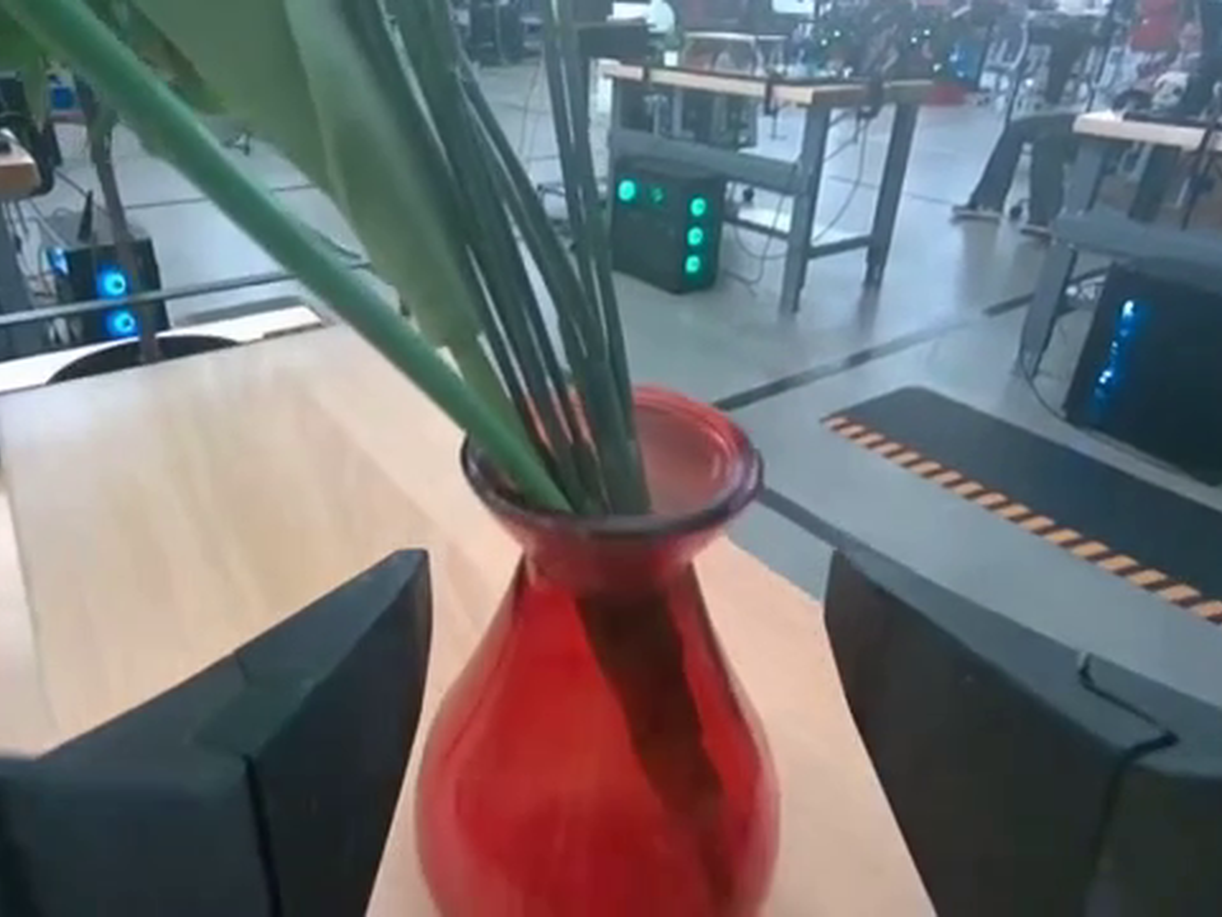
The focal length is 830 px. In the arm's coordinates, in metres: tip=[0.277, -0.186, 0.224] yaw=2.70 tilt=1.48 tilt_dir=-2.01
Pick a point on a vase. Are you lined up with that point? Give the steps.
Vase: pixel (596, 775)
Spot straight below the gripper: (641, 595)
Error right in the image: about -0.006 m
Error up in the image: about -0.007 m
Image right, in the arm's axes = (cos(yaw), sin(yaw)) = (cos(2.70), sin(2.70)) = (-0.904, 0.427)
Image up, in the arm's axes = (-sin(yaw), cos(yaw)) = (-0.427, -0.904)
Move = error right * image right + error up * image up = -0.006 * (-0.904, 0.427) + (-0.007) * (-0.427, -0.904) = (0.008, 0.004) m
Goal = tip + move = (0.277, -0.186) + (0.008, 0.004) = (0.285, -0.182) m
Distance to move = sqrt(0.008^2 + 0.004^2) = 0.009 m
Lined up (within 0.02 m)? 0.009 < 0.02, so yes
